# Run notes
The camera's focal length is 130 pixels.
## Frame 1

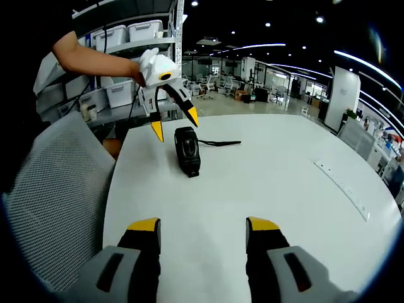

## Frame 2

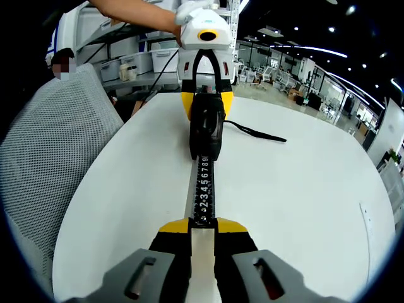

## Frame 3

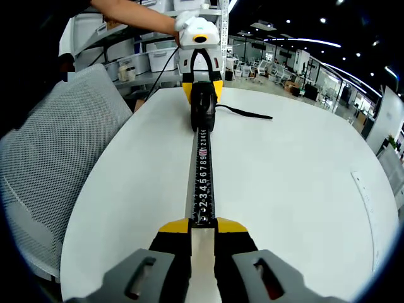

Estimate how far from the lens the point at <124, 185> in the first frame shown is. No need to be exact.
0.26m
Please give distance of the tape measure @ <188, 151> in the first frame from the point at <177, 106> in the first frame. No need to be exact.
0.84m
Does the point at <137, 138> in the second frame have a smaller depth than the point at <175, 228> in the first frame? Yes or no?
no
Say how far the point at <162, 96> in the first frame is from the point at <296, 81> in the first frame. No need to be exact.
6.51m
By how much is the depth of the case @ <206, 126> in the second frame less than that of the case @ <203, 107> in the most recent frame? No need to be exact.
0.05m
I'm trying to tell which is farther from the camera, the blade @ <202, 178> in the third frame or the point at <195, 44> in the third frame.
the point at <195, 44> in the third frame
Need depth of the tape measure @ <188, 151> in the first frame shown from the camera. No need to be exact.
0.27m
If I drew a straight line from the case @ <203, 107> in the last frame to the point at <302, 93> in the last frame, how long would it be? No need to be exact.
4.83m
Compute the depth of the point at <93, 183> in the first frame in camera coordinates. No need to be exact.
0.22m
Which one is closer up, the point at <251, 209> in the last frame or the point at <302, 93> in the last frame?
the point at <251, 209> in the last frame
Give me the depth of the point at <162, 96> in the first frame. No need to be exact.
1.09m
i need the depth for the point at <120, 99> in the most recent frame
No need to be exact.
0.30m
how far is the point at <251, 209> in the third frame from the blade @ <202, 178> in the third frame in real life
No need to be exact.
0.07m
